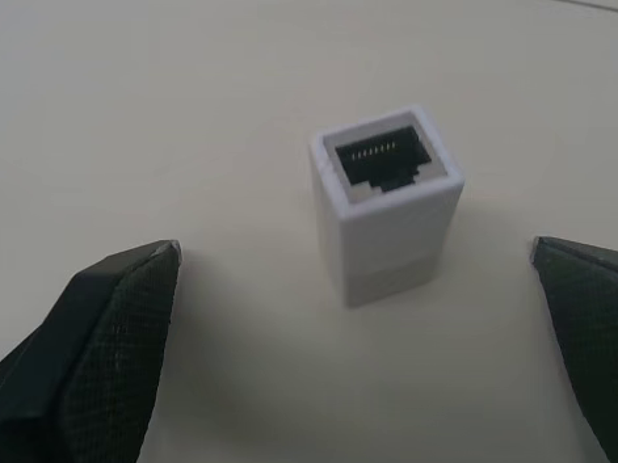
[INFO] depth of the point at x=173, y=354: 101 mm
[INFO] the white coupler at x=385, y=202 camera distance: 82 mm
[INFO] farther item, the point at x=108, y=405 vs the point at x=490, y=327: The point at x=490, y=327
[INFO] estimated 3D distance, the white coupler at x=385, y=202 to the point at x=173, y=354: 51 mm
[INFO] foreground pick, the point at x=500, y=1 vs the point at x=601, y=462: The point at x=601, y=462
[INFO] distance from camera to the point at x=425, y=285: 108 mm
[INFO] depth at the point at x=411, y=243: 93 mm
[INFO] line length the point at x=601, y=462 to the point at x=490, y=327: 29 mm
